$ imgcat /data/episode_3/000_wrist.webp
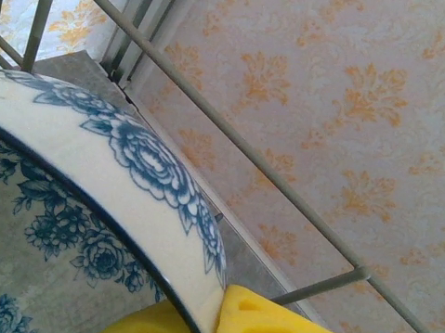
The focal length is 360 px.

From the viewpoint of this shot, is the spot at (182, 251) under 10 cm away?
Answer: Yes.
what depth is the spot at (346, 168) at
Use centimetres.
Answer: 32.9
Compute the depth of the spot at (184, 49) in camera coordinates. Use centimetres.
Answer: 36.7
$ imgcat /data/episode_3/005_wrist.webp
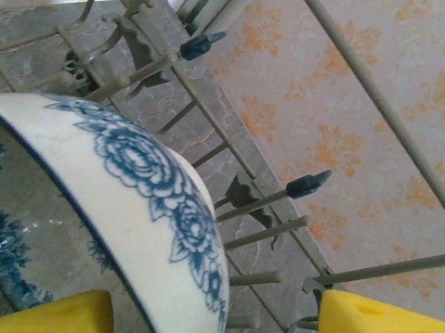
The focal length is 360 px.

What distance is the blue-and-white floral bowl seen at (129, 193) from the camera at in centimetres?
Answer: 7.7
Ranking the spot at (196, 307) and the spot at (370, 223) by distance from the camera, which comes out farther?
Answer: spot at (370, 223)
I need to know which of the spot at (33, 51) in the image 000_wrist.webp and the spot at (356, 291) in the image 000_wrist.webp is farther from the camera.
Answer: spot at (356, 291) in the image 000_wrist.webp
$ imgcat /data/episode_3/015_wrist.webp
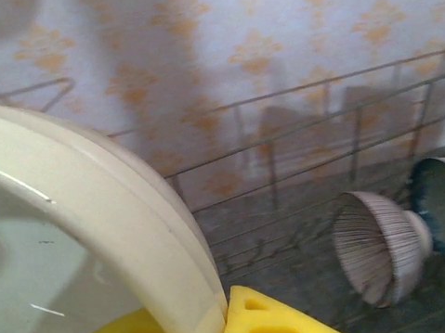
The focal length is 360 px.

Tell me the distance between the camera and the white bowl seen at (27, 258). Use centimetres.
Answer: 11.0
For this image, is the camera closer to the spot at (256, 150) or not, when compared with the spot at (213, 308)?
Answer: No.
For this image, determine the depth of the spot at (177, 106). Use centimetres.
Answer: 43.7
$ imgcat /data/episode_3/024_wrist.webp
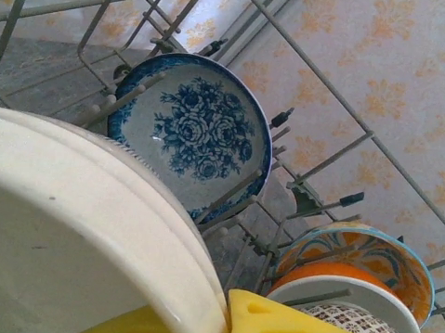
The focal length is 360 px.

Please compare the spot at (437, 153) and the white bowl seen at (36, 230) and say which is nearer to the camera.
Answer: white bowl seen at (36, 230)
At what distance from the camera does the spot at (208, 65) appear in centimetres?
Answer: 23.5
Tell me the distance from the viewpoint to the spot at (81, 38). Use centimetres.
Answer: 37.7
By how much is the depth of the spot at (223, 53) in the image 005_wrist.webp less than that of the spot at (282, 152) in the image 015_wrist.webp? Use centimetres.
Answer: 11.2
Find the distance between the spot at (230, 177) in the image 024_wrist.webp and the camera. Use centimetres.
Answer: 27.7
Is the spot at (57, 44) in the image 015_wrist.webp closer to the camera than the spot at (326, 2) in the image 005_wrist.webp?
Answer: No.
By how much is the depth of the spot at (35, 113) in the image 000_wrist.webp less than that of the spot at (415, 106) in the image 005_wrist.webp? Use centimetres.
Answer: 23.9
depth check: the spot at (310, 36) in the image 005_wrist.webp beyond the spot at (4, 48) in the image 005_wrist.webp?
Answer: Yes.
